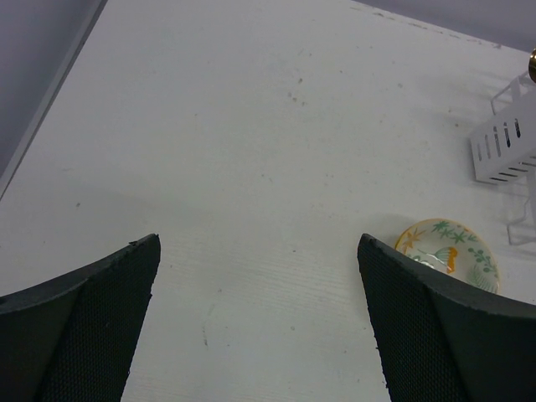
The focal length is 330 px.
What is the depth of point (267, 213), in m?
0.408
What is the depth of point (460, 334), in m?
0.069
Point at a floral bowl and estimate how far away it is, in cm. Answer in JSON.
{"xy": [441, 244], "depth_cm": 39.2}
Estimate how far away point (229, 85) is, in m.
0.464
